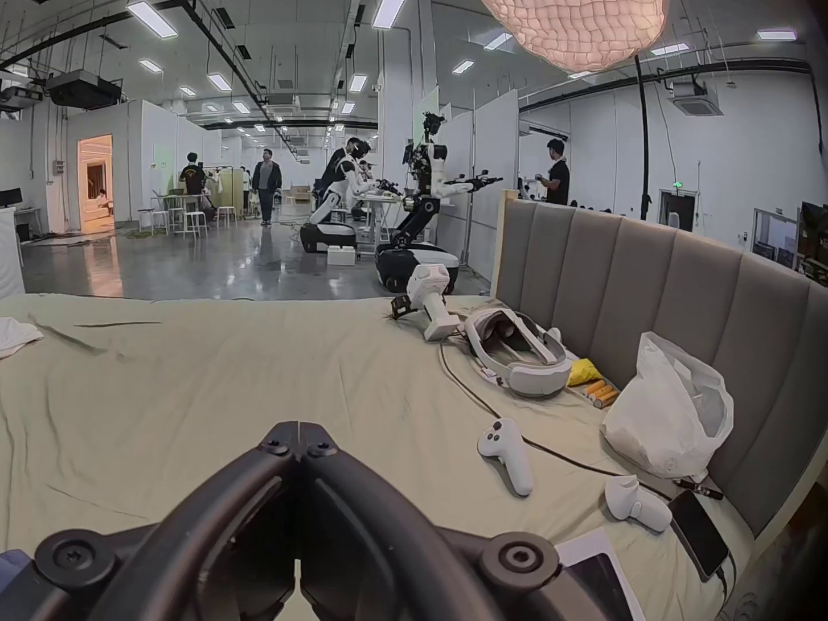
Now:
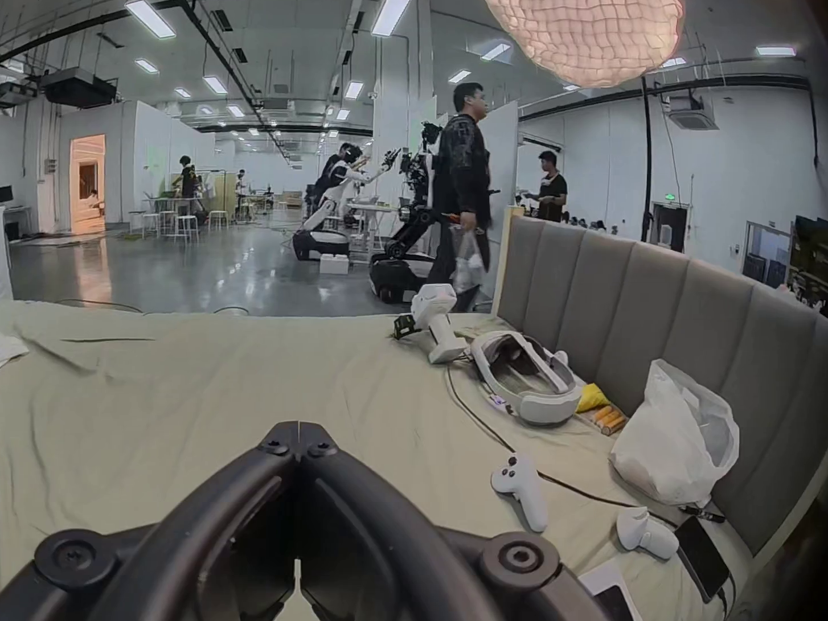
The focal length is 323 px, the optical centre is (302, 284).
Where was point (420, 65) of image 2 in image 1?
[423, 57]
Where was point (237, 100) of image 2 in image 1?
[242, 96]
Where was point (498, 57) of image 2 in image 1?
[501, 46]
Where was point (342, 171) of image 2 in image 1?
[348, 165]
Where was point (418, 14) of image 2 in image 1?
[419, 6]
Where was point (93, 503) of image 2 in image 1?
[100, 462]
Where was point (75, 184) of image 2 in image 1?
[83, 184]
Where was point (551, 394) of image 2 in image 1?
[540, 365]
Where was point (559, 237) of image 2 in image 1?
[551, 217]
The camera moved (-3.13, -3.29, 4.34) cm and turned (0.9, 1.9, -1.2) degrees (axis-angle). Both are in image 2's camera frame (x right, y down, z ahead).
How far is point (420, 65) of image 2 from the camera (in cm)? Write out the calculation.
Match in image 1: (423, 57)
Lens distortion: too large to triangulate
Depth ≈ 485.7 cm
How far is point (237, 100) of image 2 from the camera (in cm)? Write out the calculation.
Match in image 1: (242, 96)
Lens distortion: too large to triangulate
Depth ≈ 651.6 cm
